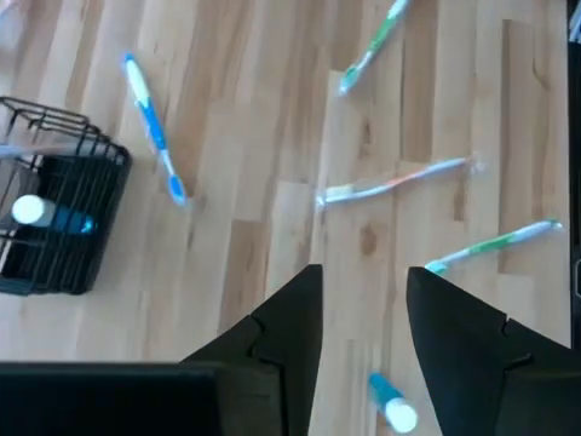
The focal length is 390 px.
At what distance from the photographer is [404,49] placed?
0.477 meters

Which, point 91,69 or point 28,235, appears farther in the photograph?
point 91,69

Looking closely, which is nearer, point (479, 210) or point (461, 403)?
point (461, 403)

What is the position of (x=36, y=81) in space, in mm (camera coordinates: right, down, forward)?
(-273, -148, 453)

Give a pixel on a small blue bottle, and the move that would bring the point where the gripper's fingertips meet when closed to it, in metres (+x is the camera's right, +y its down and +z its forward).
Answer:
[44,217], offset (-0.218, -0.020, 0.228)

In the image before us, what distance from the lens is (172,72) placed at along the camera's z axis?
0.460m

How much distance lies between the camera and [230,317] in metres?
0.417

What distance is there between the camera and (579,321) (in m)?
0.424

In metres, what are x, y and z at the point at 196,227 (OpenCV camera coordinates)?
(-0.099, 0.010, 0.432)

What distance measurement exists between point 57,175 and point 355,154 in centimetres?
31.5

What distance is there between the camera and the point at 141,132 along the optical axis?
447 millimetres

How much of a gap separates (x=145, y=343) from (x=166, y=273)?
0.072m

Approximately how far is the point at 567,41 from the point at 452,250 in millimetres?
335

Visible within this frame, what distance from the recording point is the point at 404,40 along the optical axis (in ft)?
1.574

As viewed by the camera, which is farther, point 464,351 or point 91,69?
point 91,69

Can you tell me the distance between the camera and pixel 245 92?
1.509 feet

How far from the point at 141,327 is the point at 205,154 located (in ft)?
0.634

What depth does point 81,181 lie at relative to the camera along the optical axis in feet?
1.345
